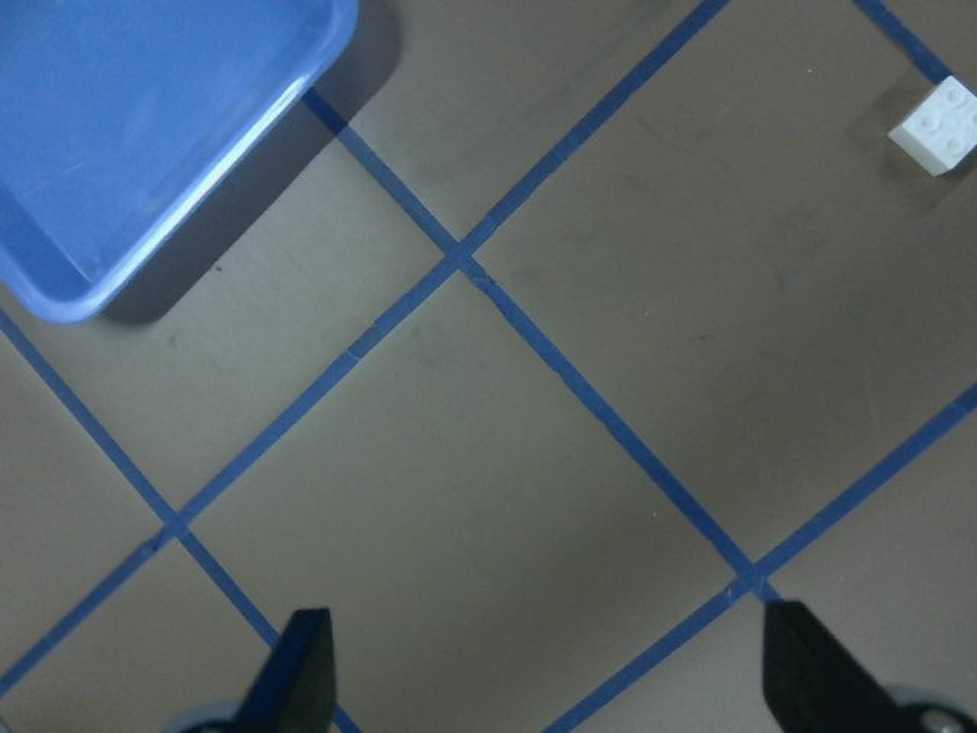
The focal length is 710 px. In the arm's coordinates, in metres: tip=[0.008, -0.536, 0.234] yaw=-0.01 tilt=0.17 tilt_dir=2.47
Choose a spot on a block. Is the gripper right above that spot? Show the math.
Block: at (938, 133)
Where the gripper would land: (574, 470)
Gap right in the picture ≈ 0.176 m
Gap up in the picture ≈ 0.166 m
Picture right, in the arm's axes = (cos(yaw), sin(yaw)) = (cos(-0.01), sin(-0.01)) = (1.000, -0.010)
Picture up, in the arm's axes = (-sin(yaw), cos(yaw)) = (0.010, 1.000)
Move = gap right · picture right + gap up · picture up = 0.176 · (1.000, -0.010) + 0.166 · (0.010, 1.000) = (0.178, 0.164) m
Target = tip + move = (0.008, -0.536) + (0.178, 0.164) = (0.186, -0.372) m
Distance to move = √(0.178² + 0.164²) = 0.242 m
Lined up (within 0.02 m)? 0.242 ≥ 0.02, so no
